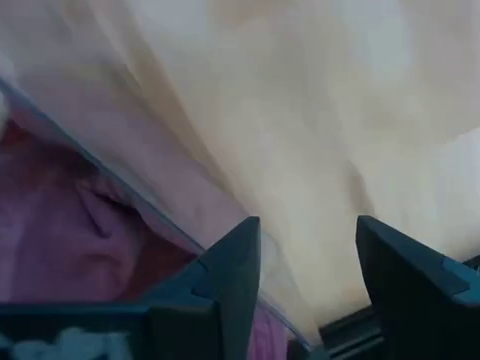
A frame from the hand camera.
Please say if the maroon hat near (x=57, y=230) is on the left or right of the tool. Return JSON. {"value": "left"}
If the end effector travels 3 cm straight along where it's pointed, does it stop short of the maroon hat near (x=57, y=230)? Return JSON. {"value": true}
